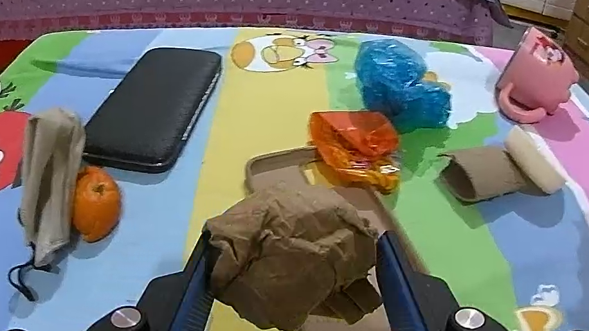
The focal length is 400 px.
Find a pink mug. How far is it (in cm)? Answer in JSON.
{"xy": [537, 80], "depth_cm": 33.2}
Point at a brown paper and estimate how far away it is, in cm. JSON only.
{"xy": [297, 251], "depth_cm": 10.1}
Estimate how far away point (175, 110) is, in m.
0.30
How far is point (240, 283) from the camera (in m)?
0.10
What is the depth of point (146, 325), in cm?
7.1
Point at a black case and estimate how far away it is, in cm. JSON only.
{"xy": [143, 123], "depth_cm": 28.1}
